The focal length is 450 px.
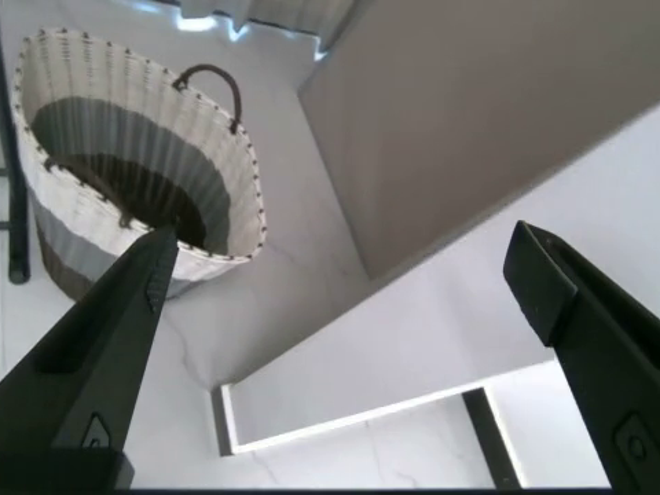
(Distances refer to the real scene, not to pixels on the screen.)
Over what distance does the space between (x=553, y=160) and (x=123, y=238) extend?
34.29 inches

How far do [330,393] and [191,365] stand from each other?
56.2 centimetres

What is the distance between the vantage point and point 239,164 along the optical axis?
0.870 metres

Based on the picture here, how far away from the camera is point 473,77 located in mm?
1116

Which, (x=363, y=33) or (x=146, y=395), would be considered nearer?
(x=146, y=395)

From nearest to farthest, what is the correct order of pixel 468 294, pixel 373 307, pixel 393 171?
pixel 468 294 < pixel 373 307 < pixel 393 171

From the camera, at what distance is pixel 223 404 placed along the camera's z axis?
0.963 metres

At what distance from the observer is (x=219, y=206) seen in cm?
95.6

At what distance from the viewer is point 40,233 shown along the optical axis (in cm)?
84.3

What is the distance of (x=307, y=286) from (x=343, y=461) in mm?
472

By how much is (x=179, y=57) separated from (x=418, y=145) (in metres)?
0.847

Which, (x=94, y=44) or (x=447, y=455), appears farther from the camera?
(x=447, y=455)

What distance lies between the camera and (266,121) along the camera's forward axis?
59.51 inches

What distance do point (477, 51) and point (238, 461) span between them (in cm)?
112.9

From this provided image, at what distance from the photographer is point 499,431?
1.284m

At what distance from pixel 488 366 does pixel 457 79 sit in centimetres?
96.5

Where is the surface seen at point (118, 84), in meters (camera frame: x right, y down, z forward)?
(-0.415, -0.321, 0.850)

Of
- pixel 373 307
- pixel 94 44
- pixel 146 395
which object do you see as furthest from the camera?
pixel 146 395

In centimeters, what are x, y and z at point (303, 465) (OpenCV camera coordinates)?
(-6.6, 52.6, 106.7)

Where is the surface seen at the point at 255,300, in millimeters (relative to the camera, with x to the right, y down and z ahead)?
(-204, 142, 1197)

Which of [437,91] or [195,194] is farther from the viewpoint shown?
[437,91]

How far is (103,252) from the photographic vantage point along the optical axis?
74.0 cm

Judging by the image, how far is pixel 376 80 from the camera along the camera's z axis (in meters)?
1.384
